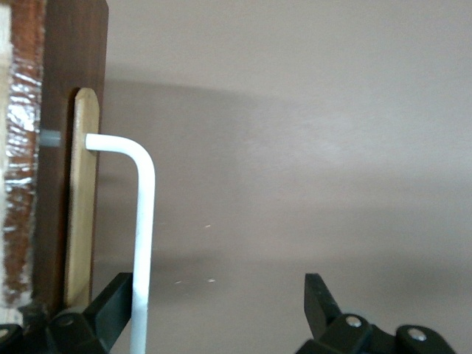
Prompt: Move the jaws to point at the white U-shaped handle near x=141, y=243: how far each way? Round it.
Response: Translate 3 centimeters to the left and 4 centimeters up.

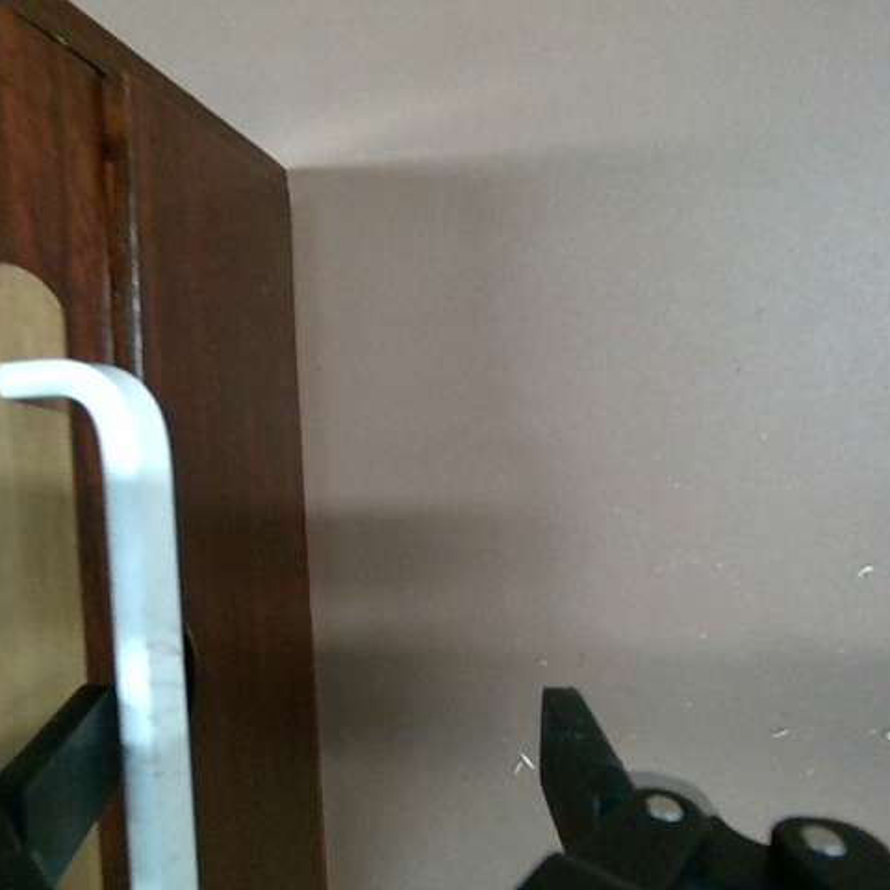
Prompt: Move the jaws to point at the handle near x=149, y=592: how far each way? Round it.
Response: Translate 3 centimeters to the left and 4 centimeters up.

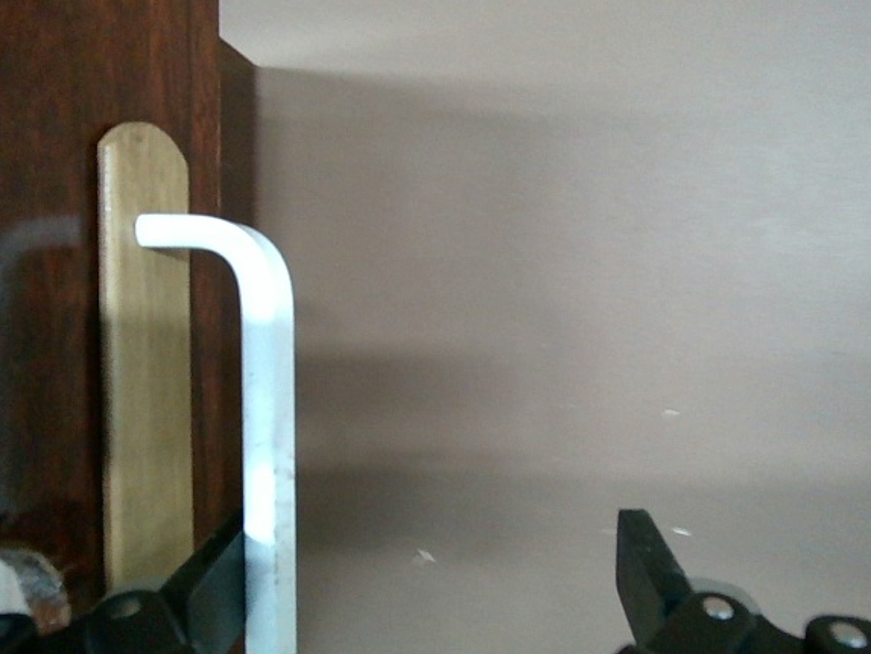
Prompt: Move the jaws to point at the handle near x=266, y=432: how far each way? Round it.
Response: Translate 4 centimeters to the left and 4 centimeters up.

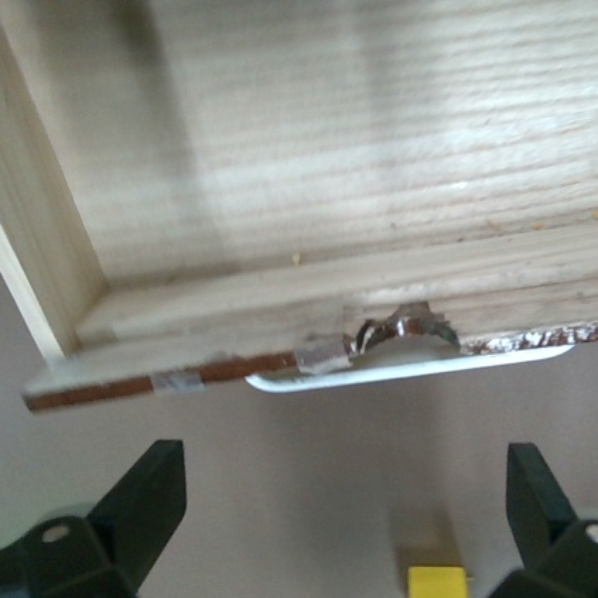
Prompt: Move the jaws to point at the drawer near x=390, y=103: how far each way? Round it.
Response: Translate 1 centimeter to the right and 13 centimeters up.

